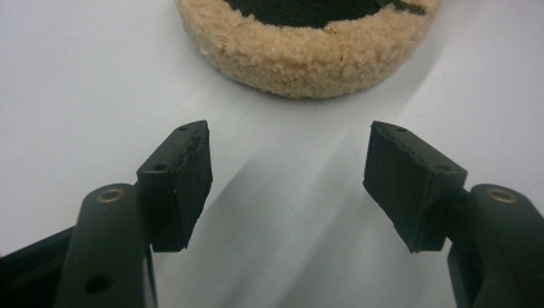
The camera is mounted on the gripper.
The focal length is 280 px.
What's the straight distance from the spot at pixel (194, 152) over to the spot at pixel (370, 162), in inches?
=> Around 2.3 inches.
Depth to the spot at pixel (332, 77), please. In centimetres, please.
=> I'd say 11.6 centimetres.
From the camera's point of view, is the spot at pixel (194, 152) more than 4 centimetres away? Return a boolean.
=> True
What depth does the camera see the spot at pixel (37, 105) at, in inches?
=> Estimated at 5.3 inches.
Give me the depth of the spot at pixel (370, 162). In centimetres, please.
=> Its depth is about 9.5 centimetres.
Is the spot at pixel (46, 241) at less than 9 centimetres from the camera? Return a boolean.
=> True
